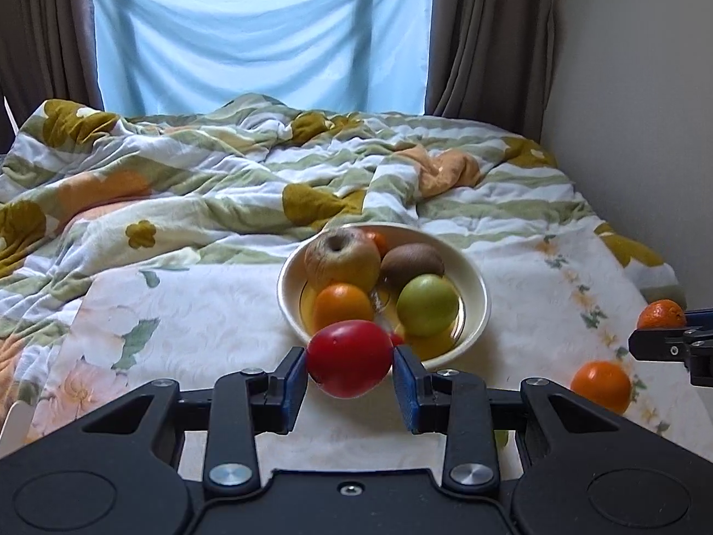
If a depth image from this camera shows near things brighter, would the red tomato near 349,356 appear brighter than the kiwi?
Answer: yes
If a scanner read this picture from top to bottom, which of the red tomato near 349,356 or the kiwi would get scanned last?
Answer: the red tomato
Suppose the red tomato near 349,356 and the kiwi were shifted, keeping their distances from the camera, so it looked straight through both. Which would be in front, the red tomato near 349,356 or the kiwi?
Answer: the red tomato
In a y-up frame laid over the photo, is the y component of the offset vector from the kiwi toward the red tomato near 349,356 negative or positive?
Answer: negative
